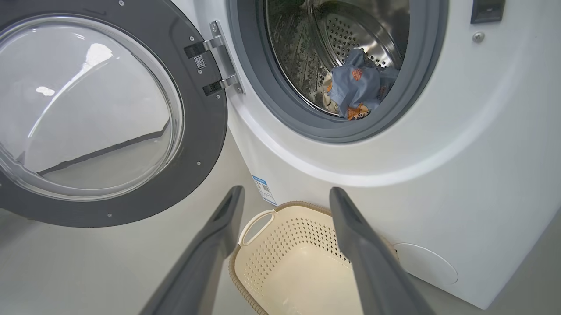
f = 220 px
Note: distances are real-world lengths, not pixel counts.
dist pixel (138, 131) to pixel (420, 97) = 44 cm.
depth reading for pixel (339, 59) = 59 cm.
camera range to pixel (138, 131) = 38 cm.
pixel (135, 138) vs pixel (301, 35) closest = Pixel (135, 138).
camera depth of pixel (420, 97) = 24 cm.
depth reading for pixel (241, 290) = 36 cm.
